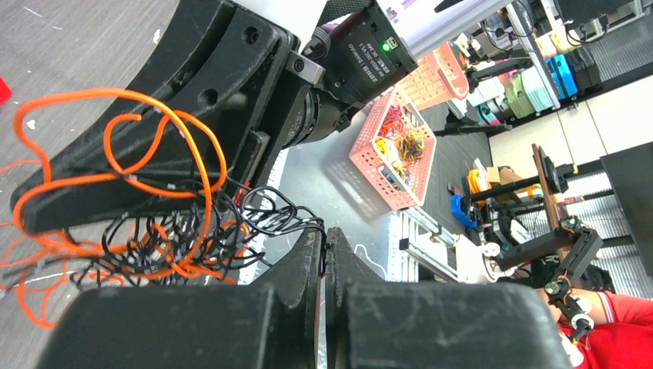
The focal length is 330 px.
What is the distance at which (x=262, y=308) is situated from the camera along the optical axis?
34 millimetres

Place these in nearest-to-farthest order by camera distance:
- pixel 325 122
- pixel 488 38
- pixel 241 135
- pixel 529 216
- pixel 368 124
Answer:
pixel 241 135 → pixel 325 122 → pixel 368 124 → pixel 488 38 → pixel 529 216

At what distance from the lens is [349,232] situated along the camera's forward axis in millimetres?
712

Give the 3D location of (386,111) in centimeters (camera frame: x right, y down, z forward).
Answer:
(14.6, -18.5, 81.2)

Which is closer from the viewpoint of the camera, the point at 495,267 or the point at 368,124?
the point at 368,124

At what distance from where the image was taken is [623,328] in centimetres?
82.9

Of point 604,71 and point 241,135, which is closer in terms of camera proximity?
point 241,135

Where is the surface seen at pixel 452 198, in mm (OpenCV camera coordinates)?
(1275, 122, 3358)

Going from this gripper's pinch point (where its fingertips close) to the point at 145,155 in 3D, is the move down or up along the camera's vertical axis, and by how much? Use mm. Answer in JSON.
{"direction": "up", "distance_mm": 30}

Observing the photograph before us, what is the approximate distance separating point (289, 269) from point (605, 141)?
16.179 ft

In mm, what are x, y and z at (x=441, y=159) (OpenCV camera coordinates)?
(1221, -287, 3517)

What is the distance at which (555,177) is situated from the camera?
280.8 cm

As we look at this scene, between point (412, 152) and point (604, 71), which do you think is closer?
point (412, 152)

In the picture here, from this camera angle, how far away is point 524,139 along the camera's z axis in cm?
443.7

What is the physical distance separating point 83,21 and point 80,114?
0.143m

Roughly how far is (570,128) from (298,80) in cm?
501.7

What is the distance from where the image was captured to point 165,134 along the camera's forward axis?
0.449 feet

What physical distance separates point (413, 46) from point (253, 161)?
0.721m

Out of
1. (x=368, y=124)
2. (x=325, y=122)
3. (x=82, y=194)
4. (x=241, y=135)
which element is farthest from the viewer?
(x=368, y=124)

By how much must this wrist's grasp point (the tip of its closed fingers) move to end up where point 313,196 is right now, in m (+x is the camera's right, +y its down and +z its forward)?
(-0.022, 0.002, 0.516)

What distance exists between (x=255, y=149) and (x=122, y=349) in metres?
0.142

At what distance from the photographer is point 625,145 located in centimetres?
363.5

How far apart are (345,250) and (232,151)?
0.087m

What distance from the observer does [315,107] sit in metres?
0.227

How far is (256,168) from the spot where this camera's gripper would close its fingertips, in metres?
0.056

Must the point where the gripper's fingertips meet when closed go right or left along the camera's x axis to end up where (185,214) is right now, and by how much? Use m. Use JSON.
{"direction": "left", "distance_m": 0.067}

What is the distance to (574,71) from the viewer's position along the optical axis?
13.468ft
